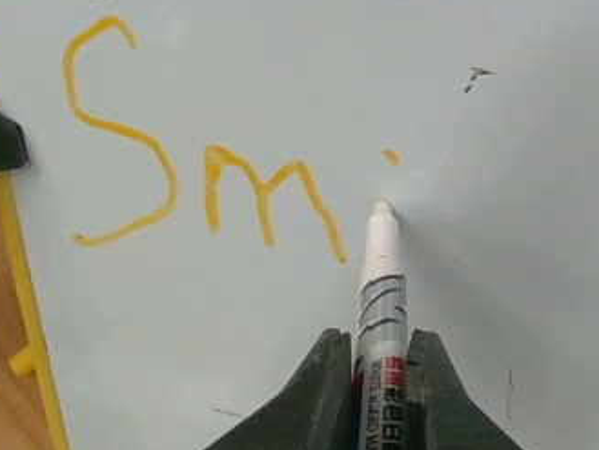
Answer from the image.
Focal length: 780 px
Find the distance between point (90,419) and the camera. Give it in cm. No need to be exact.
Roughly 27cm.
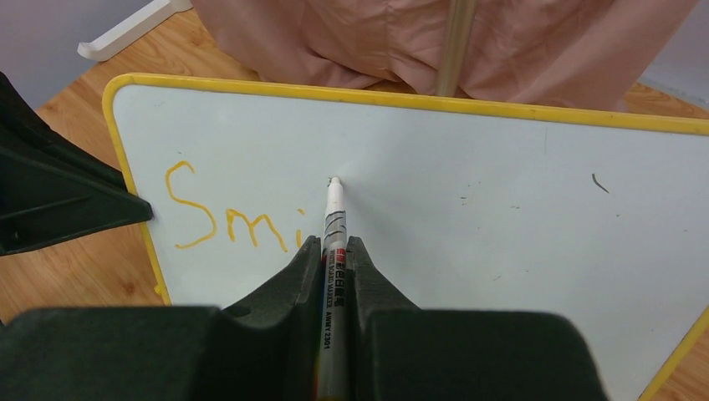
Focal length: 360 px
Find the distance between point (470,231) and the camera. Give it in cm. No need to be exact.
Roughly 19cm.
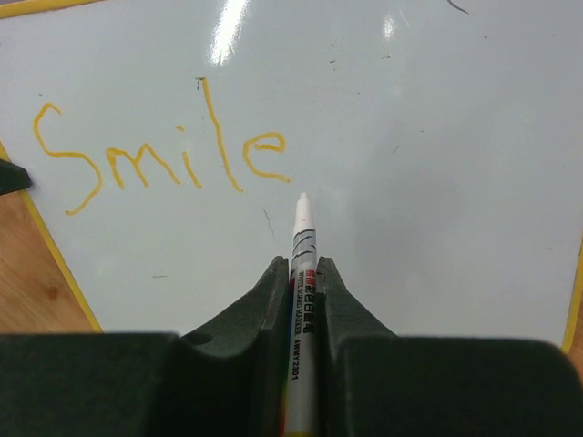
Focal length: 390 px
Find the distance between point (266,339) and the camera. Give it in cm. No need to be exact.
Roughly 8cm.
